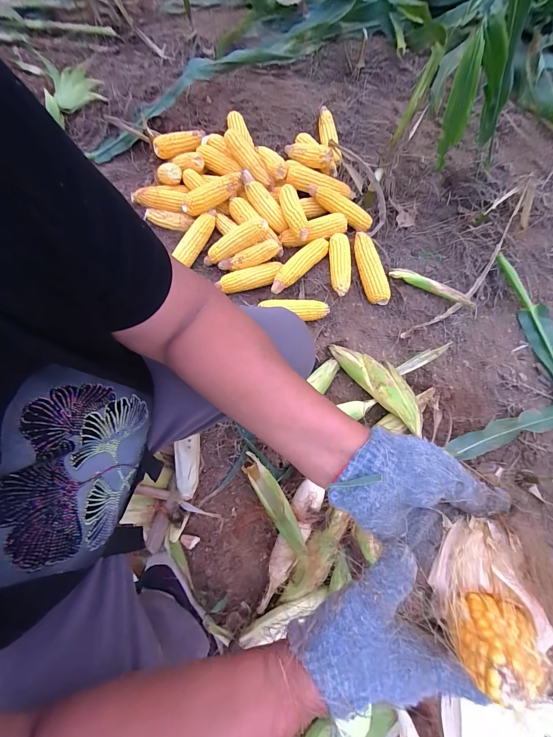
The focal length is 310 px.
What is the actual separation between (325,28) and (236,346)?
149.8 centimetres

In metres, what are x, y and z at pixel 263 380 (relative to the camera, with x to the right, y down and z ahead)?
(-0.012, 0.010, 0.280)

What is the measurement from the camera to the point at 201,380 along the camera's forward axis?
29.0cm

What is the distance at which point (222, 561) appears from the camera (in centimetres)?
66.2

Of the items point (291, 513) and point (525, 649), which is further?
point (291, 513)

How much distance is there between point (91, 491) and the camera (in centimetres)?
27.4

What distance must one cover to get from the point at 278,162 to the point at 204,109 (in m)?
0.399

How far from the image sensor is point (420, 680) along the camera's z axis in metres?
0.220

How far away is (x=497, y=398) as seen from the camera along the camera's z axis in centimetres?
75.1

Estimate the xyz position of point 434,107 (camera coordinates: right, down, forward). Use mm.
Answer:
(510, -844, 997)

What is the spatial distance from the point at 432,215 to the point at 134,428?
1.038 m

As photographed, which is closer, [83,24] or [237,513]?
[237,513]

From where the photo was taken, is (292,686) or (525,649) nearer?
(525,649)

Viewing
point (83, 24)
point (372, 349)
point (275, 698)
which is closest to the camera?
point (275, 698)

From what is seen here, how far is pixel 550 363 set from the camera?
2.570 feet

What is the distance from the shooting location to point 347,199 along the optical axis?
0.910 metres

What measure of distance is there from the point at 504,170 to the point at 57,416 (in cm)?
126.8

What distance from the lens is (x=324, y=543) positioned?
0.597 metres

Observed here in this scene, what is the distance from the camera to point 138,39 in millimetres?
1252

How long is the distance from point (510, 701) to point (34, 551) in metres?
0.297

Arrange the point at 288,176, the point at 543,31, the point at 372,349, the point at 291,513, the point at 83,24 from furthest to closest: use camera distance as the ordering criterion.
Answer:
1. the point at 83,24
2. the point at 543,31
3. the point at 288,176
4. the point at 372,349
5. the point at 291,513

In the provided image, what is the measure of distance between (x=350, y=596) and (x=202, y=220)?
0.912m

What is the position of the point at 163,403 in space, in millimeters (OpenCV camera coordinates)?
(-148, 46, 404)
